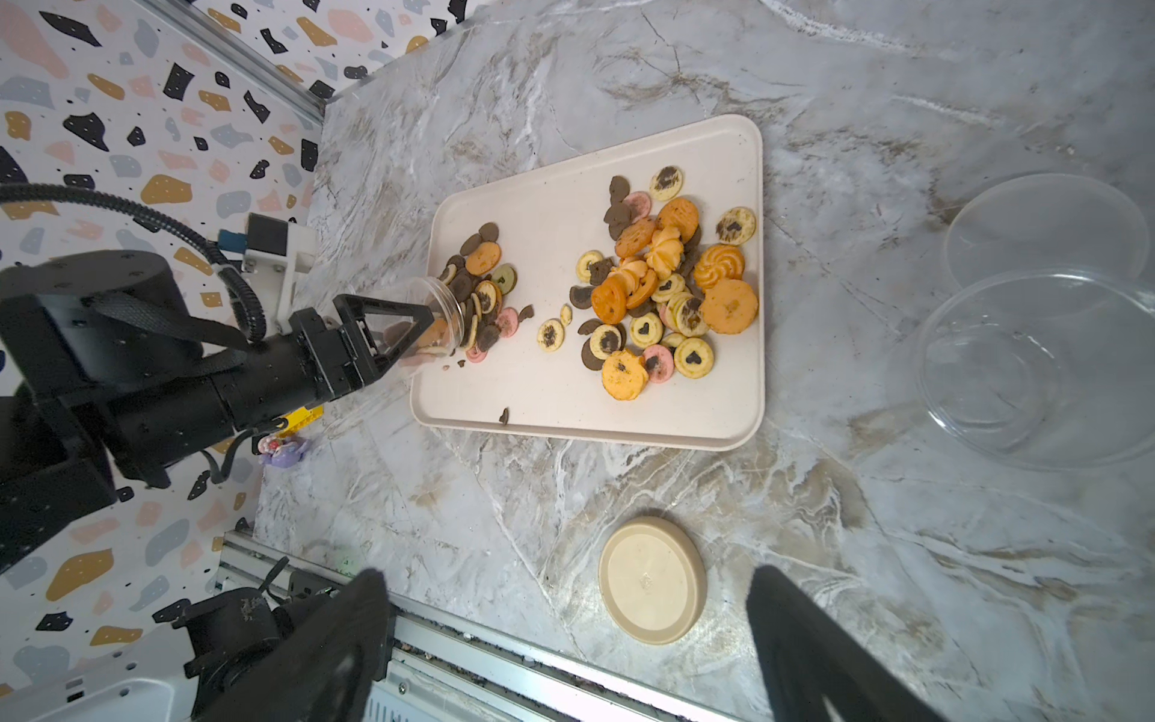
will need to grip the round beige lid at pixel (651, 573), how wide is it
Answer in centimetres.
8.3
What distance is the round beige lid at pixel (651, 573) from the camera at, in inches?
12.1
